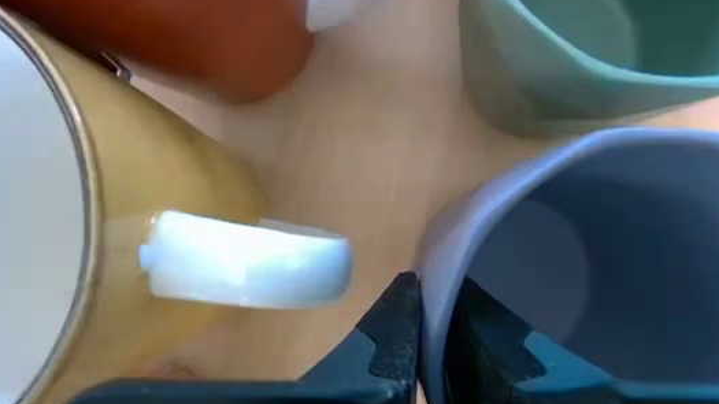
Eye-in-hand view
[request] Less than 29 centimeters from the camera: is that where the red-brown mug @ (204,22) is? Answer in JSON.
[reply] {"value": true}
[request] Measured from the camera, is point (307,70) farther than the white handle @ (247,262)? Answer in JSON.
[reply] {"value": true}
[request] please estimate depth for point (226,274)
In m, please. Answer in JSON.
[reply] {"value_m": 0.082}
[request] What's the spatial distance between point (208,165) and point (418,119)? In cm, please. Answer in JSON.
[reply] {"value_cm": 9.0}
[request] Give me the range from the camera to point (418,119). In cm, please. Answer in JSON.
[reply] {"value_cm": 18.4}
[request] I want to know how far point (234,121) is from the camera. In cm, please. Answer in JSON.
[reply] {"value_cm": 19.3}
